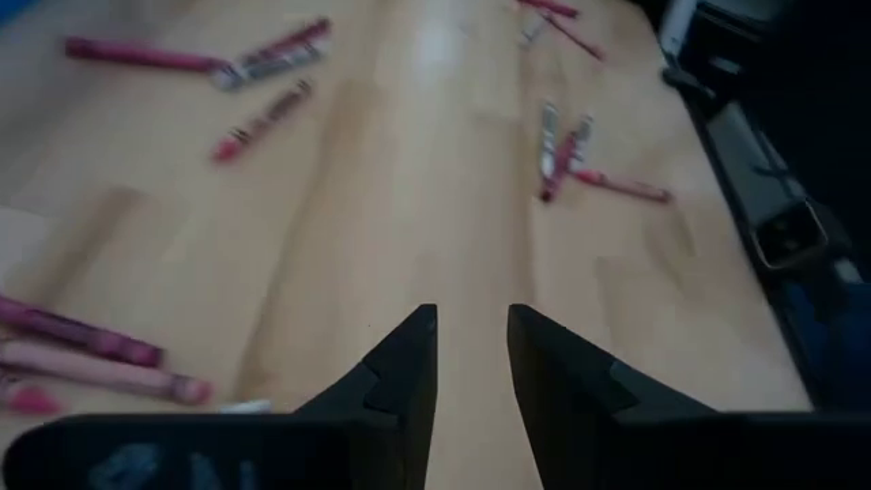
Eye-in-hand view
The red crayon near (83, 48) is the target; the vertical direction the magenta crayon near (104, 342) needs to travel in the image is up.
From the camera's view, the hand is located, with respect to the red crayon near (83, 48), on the right.
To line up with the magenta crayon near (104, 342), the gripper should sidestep left.
